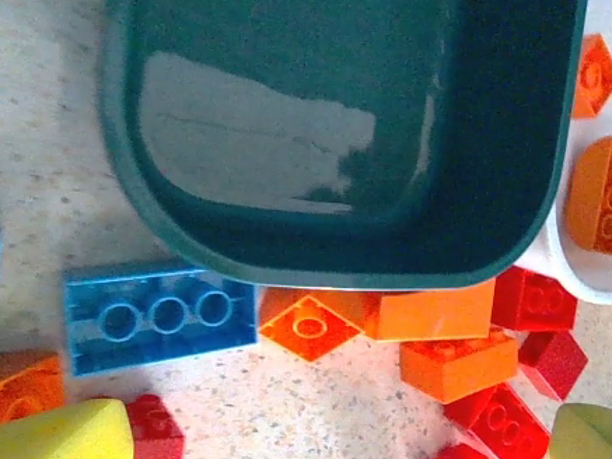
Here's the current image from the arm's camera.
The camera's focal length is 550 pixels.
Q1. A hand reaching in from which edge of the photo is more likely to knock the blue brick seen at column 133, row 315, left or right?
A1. left

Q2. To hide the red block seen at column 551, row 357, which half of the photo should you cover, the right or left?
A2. right

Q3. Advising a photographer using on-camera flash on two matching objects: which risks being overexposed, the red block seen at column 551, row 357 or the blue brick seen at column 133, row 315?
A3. the blue brick

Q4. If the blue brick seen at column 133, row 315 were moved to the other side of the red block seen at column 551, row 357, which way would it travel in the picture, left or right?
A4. right

